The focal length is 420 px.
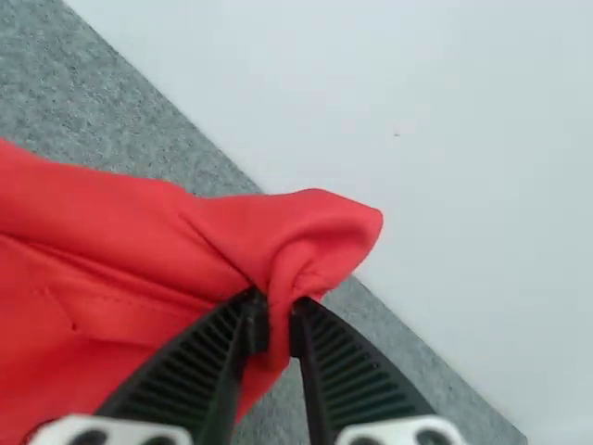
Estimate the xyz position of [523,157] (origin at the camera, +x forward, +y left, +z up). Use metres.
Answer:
(0.320, -0.175, 0.048)

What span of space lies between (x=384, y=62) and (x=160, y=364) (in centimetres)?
28.0

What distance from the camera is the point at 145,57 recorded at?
344 mm

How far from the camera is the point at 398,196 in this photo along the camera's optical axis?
371mm

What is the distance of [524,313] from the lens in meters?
0.407

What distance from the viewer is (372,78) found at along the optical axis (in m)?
0.317

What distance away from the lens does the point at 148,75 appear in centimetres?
35.8

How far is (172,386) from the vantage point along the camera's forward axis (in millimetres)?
87

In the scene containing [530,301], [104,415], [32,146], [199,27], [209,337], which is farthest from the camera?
[530,301]

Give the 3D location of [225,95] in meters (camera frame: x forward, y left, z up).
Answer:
(0.351, 0.056, 0.103)

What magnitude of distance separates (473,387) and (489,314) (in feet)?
0.318

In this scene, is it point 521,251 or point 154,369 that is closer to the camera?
point 154,369

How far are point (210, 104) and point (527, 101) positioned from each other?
0.243m

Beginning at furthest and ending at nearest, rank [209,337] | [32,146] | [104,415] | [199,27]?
[199,27] → [32,146] → [209,337] → [104,415]

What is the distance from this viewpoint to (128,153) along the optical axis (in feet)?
1.010

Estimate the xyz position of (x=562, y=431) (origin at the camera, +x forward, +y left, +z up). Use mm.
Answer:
(481, -312, -245)

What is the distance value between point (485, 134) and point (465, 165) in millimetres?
29

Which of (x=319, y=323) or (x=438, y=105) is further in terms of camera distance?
(x=438, y=105)

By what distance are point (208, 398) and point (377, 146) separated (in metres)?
0.293

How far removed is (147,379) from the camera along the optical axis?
0.084m

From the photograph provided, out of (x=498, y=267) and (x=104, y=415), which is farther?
(x=498, y=267)

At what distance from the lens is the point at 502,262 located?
381mm

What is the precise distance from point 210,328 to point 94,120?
0.819 ft
